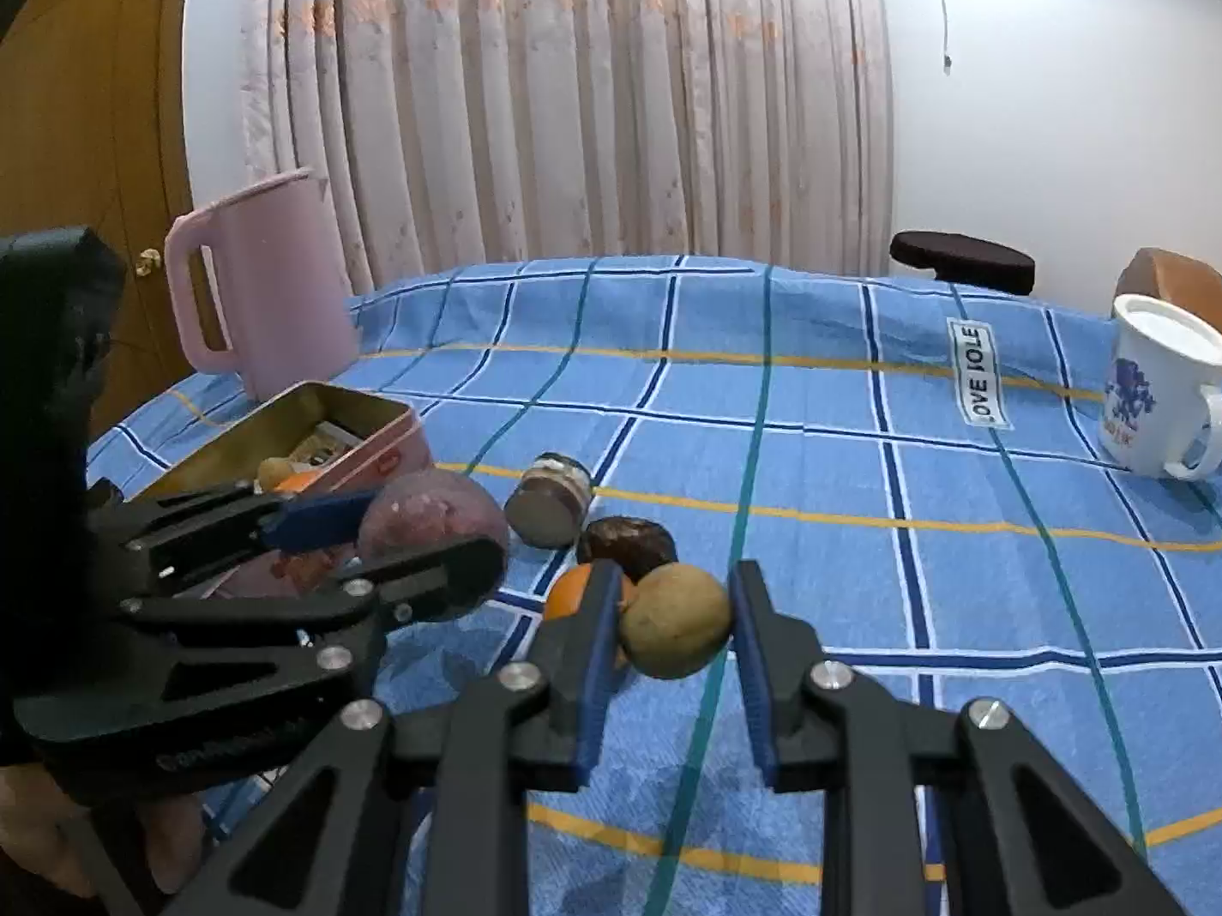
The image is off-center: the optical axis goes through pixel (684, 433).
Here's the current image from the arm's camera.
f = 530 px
(1) Give the 3D coordinates of the pink jug relative to the camera origin, in millimetres, with the axis convention x right, y forward, z up.
Solution: (-370, 350, 193)
